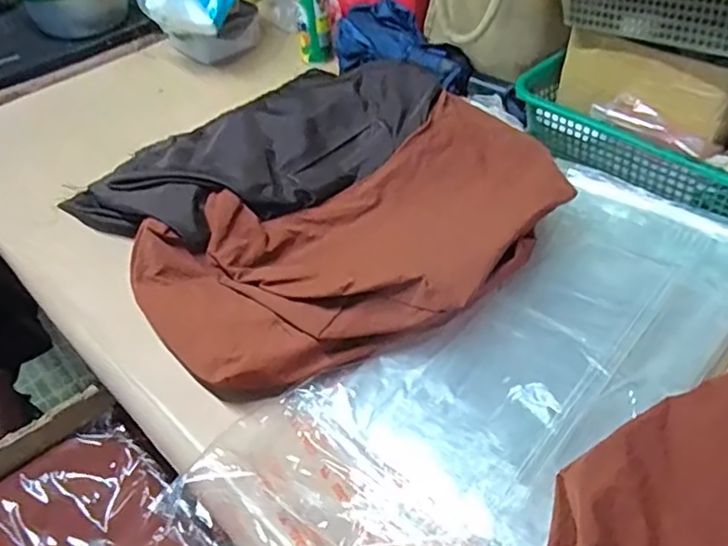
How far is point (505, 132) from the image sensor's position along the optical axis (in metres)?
0.68

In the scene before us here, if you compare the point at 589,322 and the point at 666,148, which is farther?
the point at 666,148

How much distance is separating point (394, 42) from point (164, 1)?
33.5 cm

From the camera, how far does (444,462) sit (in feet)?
1.51

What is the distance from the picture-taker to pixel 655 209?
2.243 feet

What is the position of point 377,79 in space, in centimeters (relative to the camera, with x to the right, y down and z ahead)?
(1.6, -23.1, 75.2)

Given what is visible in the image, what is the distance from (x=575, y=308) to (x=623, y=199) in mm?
194

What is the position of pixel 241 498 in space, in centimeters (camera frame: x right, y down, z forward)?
(-9.1, 16.7, 43.8)

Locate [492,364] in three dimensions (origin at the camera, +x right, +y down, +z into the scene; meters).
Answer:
(0.112, 0.081, 0.525)

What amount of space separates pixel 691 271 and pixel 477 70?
0.45 metres

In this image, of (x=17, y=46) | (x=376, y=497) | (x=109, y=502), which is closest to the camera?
(x=376, y=497)

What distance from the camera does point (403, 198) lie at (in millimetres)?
675

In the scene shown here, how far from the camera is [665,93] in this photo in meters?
0.69

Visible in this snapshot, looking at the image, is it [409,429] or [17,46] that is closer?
[409,429]

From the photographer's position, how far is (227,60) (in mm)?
1040

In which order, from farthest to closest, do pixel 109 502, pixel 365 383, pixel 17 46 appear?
1. pixel 17 46
2. pixel 109 502
3. pixel 365 383

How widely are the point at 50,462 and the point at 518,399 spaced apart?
55.3cm

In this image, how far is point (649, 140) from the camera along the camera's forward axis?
67.2cm

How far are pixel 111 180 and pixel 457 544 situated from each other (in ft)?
1.87

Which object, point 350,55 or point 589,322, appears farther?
point 350,55

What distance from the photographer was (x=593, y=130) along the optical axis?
73.3cm

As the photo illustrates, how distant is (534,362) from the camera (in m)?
0.53

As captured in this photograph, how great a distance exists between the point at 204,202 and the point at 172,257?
69 millimetres
